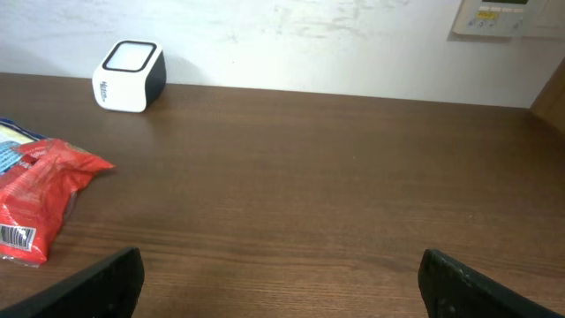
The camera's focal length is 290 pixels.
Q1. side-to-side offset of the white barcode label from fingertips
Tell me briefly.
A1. Probably 232 mm to the left.

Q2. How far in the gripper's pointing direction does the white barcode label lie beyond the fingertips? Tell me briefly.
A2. Around 125 mm to go.

